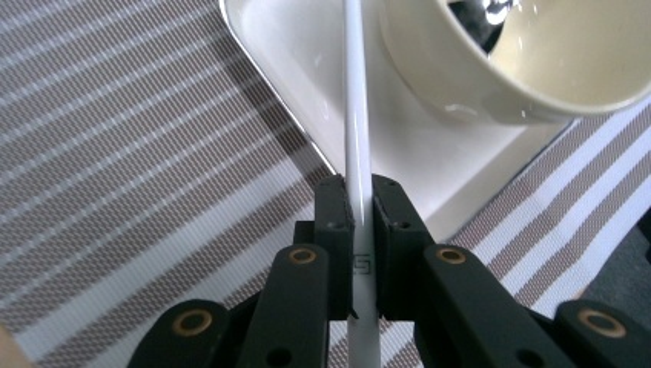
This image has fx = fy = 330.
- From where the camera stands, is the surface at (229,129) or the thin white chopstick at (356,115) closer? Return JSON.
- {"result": "thin white chopstick at (356,115)"}
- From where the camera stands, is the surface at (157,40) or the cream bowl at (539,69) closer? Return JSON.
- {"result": "surface at (157,40)"}
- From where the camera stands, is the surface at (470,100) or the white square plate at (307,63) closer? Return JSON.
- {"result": "surface at (470,100)"}
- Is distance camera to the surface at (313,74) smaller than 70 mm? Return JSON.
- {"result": false}
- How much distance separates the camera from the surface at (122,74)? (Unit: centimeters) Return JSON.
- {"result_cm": 14}
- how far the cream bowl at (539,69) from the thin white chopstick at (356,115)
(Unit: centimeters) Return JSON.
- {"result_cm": 12}
